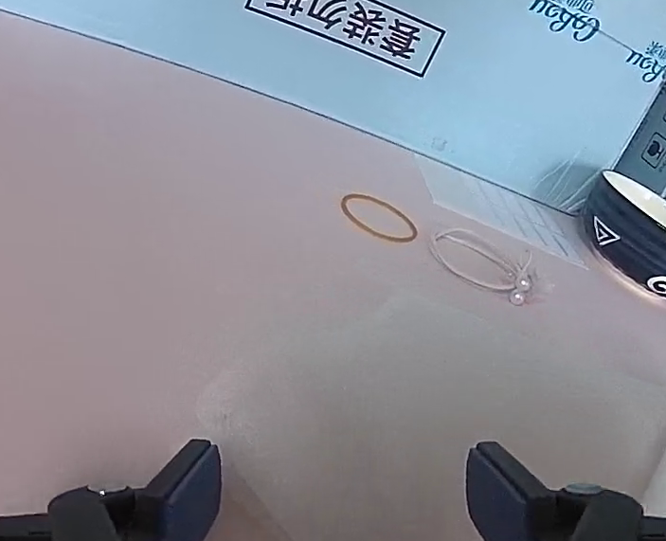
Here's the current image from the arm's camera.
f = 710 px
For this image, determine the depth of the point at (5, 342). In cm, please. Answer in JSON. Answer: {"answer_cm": 17.9}
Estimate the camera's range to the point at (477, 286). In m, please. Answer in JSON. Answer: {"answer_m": 0.343}
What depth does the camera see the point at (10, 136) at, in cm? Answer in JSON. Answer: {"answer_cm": 27.5}
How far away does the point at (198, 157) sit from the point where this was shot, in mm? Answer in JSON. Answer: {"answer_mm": 334}
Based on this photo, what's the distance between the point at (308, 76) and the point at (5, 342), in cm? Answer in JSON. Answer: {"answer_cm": 32.8}
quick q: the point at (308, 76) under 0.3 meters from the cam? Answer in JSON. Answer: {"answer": false}
